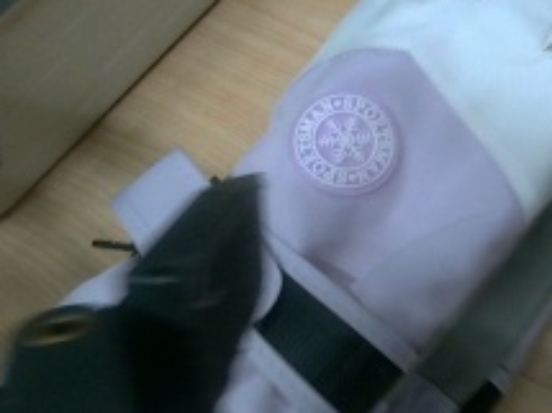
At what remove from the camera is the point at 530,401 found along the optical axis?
0.541 ft

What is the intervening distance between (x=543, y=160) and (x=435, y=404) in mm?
75

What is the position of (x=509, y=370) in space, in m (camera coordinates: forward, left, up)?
(0.155, -0.068, -0.048)

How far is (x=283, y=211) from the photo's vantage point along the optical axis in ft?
0.480

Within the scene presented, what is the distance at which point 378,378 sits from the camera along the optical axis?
0.402 feet

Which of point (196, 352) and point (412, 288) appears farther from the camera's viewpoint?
point (412, 288)

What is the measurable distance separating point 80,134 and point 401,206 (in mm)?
214

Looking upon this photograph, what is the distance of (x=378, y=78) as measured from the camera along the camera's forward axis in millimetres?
151

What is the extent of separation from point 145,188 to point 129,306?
105mm

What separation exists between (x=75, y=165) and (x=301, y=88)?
17.6cm

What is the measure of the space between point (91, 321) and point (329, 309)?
6.9 centimetres

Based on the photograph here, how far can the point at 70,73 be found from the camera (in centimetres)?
28.5

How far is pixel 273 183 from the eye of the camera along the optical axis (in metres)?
0.151

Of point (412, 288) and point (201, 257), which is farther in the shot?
point (412, 288)

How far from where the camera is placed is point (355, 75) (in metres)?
0.154

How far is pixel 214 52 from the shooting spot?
12.13 inches

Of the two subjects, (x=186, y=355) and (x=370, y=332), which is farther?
(x=370, y=332)

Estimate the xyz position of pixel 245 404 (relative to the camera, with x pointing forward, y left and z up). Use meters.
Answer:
(0.128, 0.006, -0.044)

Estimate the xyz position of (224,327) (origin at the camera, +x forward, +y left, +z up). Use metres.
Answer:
(0.078, 0.006, -0.016)

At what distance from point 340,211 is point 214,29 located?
20.9cm

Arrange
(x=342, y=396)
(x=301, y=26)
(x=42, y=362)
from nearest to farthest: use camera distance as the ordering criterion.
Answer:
(x=42, y=362), (x=342, y=396), (x=301, y=26)

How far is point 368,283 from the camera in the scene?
0.438 feet

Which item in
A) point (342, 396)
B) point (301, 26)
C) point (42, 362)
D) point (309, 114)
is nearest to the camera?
point (42, 362)
